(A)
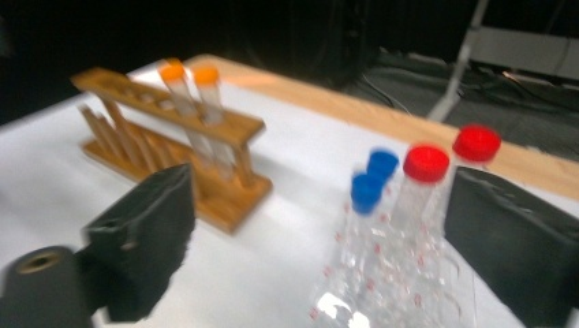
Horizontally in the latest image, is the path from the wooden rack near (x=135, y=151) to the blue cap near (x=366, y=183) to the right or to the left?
Right.

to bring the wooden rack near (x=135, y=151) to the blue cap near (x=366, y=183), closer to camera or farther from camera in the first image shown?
Closer.

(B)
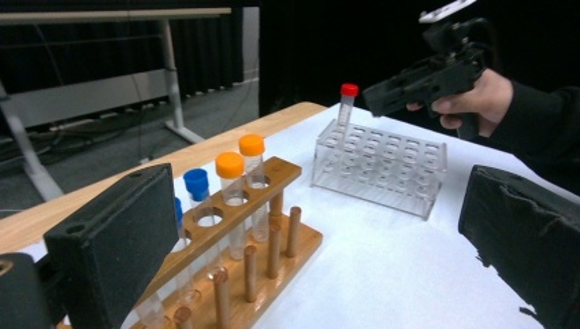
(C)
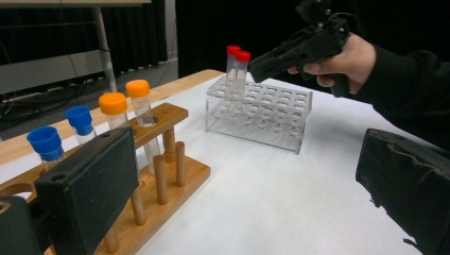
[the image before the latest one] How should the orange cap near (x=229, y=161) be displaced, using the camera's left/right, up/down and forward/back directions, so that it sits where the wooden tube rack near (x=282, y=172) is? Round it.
4 cm right; 1 cm down; 6 cm forward.

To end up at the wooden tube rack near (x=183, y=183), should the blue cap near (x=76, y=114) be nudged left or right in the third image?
Right.

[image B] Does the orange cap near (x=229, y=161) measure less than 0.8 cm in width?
No.

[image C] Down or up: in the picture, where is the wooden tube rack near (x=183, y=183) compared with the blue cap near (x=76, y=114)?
Down.

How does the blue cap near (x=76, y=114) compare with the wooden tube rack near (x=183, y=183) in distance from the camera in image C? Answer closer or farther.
Closer.

